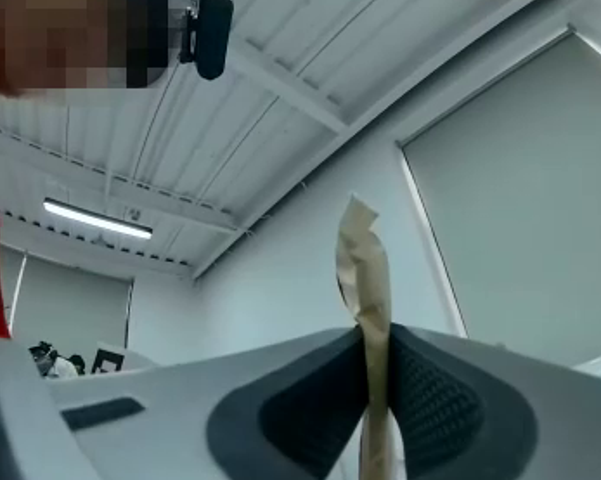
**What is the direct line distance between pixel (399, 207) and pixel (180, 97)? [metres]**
The distance is about 1.714m.

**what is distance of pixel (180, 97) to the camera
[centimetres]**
The camera is 173.4cm from pixel (180, 97).

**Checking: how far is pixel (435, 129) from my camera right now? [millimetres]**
The camera is 1548mm from pixel (435, 129).

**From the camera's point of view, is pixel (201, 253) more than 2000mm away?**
Yes.

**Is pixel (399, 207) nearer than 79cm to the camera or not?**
No.

